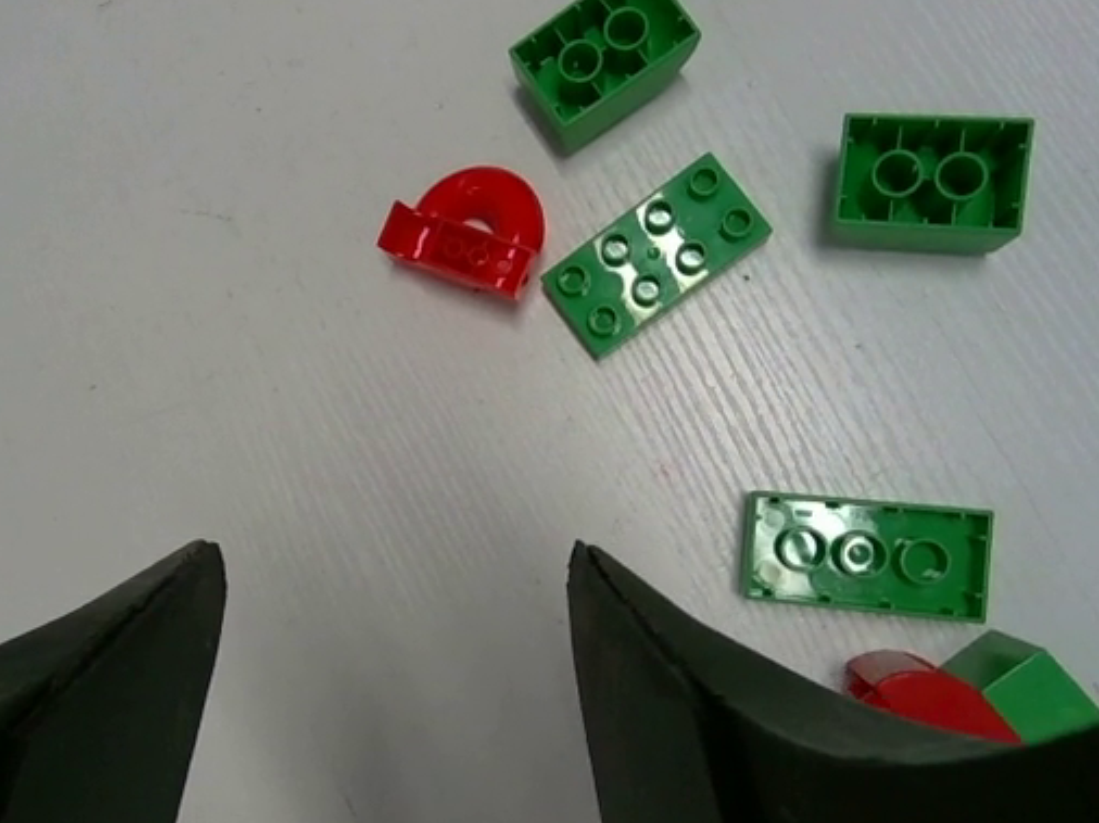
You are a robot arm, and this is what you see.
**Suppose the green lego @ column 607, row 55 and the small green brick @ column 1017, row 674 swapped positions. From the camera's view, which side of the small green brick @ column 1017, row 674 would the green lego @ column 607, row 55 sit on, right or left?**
Right.

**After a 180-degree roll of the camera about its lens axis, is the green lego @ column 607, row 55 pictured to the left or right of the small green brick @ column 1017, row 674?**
Right.

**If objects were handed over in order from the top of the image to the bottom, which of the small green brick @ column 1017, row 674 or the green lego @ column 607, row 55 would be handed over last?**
The small green brick.

